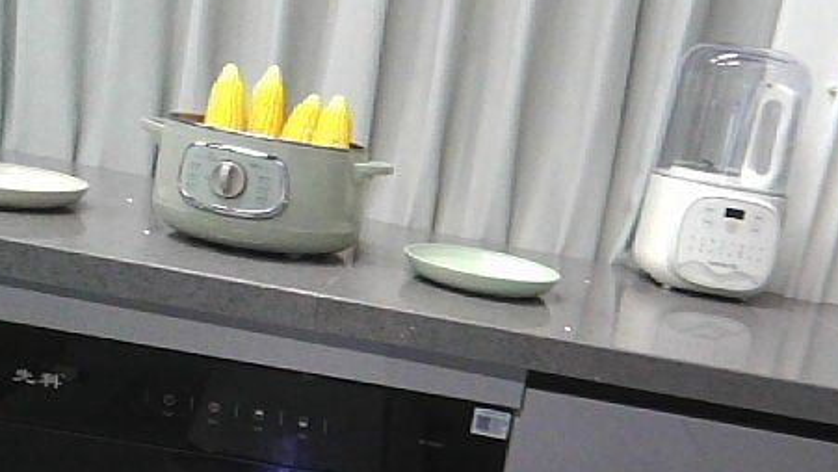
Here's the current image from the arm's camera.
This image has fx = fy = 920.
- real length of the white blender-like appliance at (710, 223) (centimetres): 36.2
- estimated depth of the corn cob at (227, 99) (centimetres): 115.1
